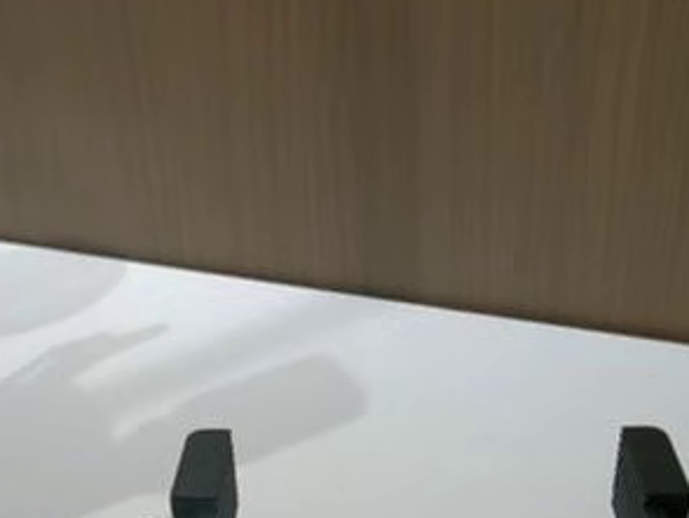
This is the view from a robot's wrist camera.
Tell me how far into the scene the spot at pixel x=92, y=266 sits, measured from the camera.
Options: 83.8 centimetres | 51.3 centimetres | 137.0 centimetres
51.3 centimetres
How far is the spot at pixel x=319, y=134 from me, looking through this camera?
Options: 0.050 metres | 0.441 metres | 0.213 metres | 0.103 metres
0.441 metres
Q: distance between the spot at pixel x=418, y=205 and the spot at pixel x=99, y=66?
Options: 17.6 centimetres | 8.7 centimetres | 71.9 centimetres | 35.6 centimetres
17.6 centimetres
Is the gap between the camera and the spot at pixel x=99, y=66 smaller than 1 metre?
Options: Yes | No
Yes
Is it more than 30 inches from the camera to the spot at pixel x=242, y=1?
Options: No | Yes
No
